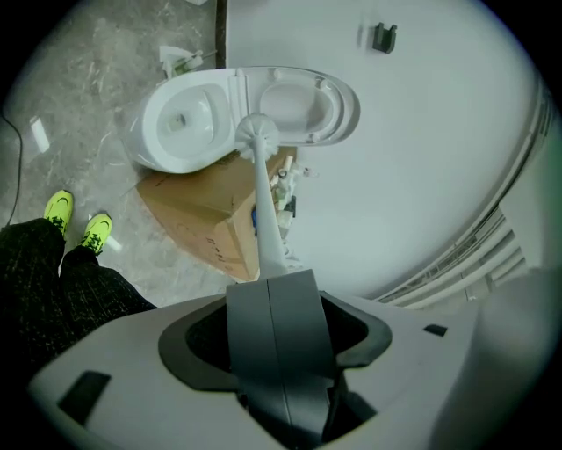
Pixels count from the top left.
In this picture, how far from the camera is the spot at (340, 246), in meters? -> Approximately 1.434m.
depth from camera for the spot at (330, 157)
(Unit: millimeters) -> Roughly 832mm from the viewpoint.
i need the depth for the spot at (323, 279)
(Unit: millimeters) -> It's roughly 2075mm from the lens.
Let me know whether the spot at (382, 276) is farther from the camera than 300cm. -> No
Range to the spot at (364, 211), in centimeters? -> Close to 105.3cm.
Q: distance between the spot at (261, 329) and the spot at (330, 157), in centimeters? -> I get 100.2cm.
